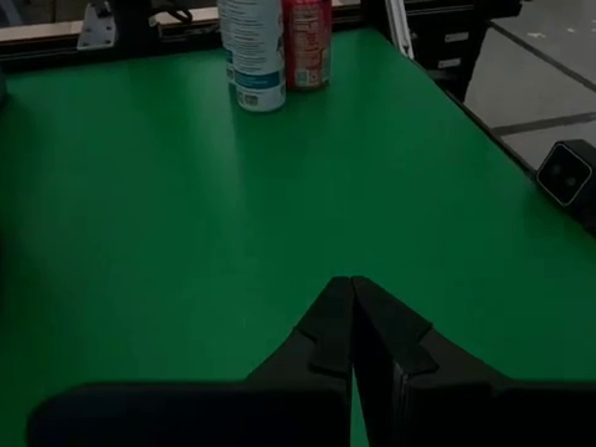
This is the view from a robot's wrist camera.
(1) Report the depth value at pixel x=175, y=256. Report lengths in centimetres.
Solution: 32 cm
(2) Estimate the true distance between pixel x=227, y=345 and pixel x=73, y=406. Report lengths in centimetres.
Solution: 24 cm
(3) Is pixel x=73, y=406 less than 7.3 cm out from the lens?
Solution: Yes
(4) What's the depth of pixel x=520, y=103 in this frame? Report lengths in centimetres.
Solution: 209 cm
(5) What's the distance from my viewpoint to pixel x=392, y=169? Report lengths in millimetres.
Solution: 394 mm
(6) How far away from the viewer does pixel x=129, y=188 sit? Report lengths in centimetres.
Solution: 38 cm
